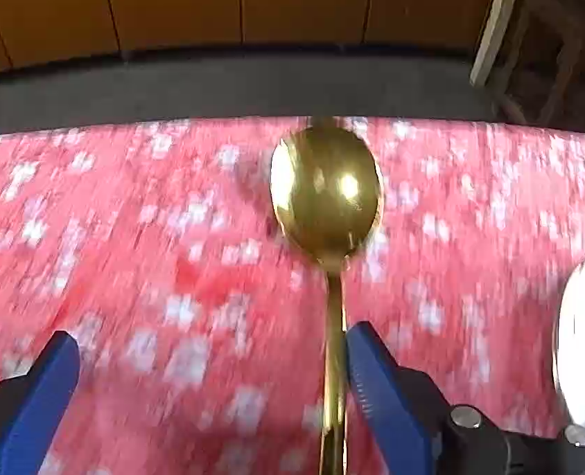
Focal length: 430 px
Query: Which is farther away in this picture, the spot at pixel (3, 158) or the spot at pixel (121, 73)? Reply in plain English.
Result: Of the two, the spot at pixel (3, 158) and the spot at pixel (121, 73), the farther is the spot at pixel (121, 73).
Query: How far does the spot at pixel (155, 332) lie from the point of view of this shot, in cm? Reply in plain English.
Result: The spot at pixel (155, 332) is at a depth of 12.0 cm.
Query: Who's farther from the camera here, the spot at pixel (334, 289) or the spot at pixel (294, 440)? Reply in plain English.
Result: Between the spot at pixel (334, 289) and the spot at pixel (294, 440), the one lying at greater depth is the spot at pixel (334, 289).
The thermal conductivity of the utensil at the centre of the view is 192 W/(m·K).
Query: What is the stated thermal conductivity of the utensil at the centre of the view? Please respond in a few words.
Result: 192 W/(m·K)
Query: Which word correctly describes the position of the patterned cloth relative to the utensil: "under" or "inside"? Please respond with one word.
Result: Under
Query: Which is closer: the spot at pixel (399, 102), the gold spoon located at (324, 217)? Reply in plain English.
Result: The spot at pixel (399, 102) and the gold spoon located at (324, 217) differ in depth, and the closer of them is the gold spoon located at (324, 217).
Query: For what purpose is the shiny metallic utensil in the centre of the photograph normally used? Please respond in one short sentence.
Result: It is normally used for eating, stirring or serving food.
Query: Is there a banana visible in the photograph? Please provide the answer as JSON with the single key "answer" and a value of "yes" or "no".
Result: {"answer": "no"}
